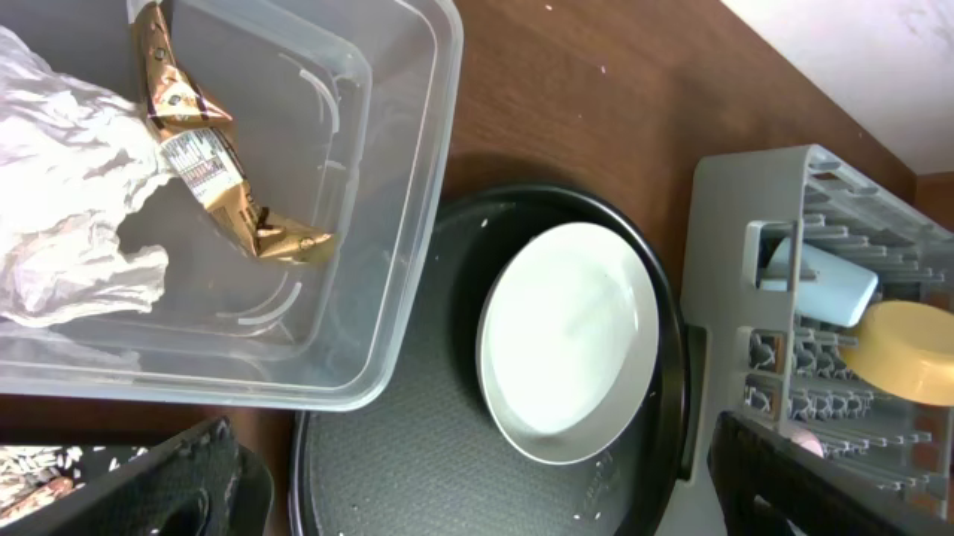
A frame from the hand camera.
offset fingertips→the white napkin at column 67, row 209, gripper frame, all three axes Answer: Expressed in the hand's own frame, the displacement to the white napkin is 17.0 cm to the left, 0.7 cm up and 11.8 cm forward.
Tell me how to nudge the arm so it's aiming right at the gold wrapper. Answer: The gripper is lined up with the gold wrapper once it moves 12.5 cm to the left and 2.5 cm up.
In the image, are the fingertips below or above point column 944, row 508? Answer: The fingertips appear above point column 944, row 508 in the image.
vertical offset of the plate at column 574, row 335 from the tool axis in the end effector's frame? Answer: For the arm to point straight at the plate at column 574, row 335, its up/down shift in gripper coordinates is 15.3 cm down.
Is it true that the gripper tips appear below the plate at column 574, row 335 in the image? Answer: Yes.
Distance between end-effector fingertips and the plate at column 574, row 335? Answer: The distance separating the plate from the fingertips is 31.5 cm.
